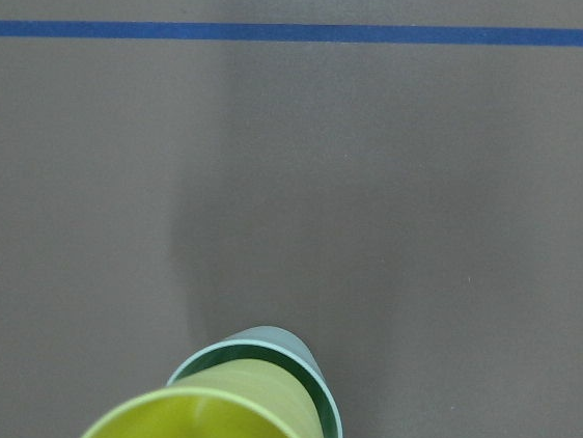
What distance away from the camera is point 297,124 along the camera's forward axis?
0.917ft

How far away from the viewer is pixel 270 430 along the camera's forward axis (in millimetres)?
184

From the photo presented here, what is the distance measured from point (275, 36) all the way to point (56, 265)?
18.7 centimetres

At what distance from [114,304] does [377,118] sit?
0.189 m

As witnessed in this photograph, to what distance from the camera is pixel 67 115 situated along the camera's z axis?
28.5 cm

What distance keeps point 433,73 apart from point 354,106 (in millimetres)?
49

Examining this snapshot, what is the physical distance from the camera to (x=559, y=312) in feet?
0.892

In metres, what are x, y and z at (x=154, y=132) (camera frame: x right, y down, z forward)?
(-0.082, -0.051, 0.283)

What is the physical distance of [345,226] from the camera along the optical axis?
27.7 centimetres

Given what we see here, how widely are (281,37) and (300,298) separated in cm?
15.3

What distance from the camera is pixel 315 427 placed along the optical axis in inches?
6.18

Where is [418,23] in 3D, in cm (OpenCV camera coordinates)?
(7.4, -11.3, 27.8)

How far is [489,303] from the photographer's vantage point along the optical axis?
27.3cm

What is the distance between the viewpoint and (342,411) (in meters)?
0.275

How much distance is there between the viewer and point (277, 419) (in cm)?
12.9

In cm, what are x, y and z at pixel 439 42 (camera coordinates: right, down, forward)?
(8.5, -10.2, 27.7)

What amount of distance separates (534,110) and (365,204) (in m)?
0.110

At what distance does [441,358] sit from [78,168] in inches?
9.43
